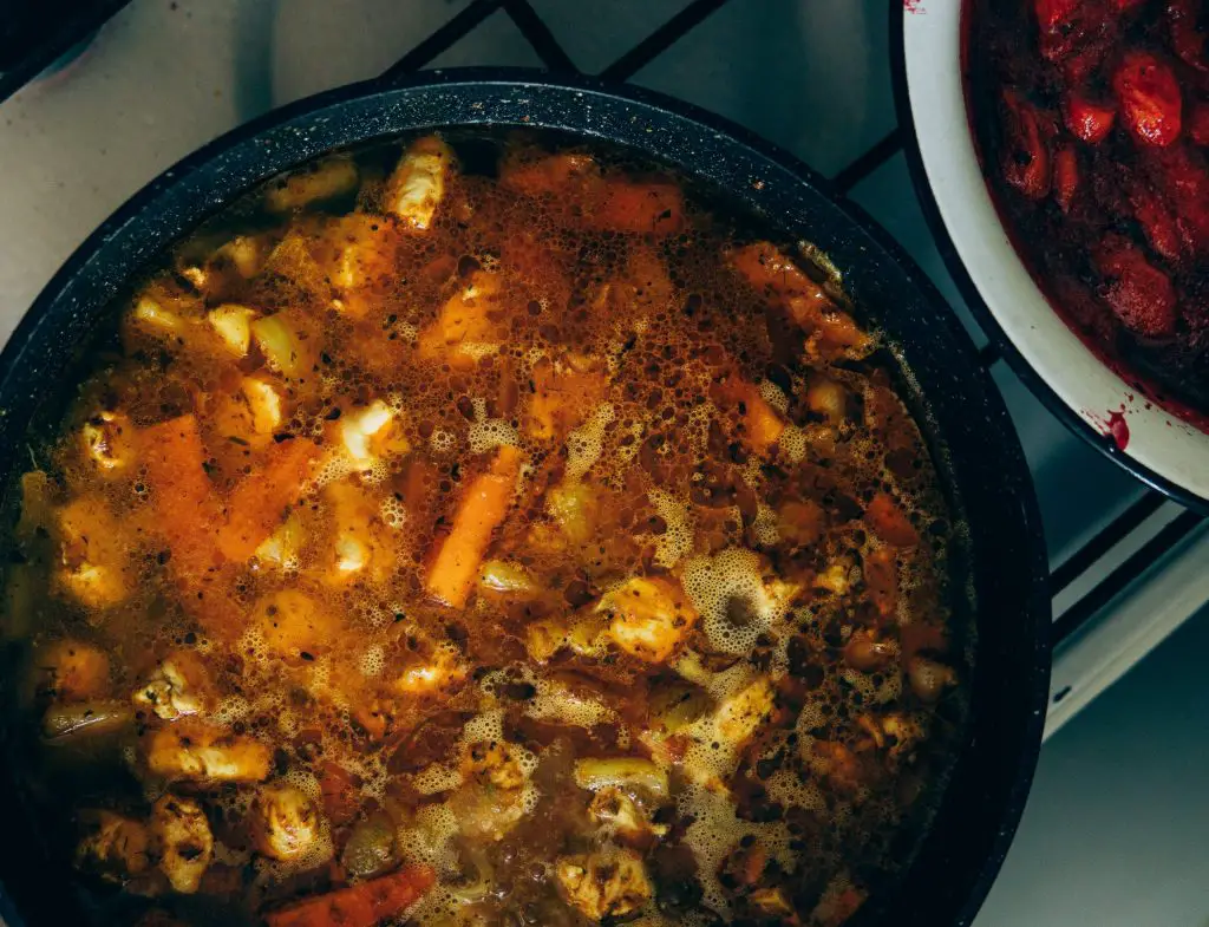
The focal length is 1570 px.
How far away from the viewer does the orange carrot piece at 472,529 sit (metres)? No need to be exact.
0.41 metres
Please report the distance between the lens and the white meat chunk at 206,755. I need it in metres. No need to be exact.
0.41 metres
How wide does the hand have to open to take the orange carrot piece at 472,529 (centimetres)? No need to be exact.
1 centimetre
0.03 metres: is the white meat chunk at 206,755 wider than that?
no
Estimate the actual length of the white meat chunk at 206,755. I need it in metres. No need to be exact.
0.03 metres
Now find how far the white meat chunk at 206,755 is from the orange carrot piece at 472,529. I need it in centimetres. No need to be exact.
9 centimetres
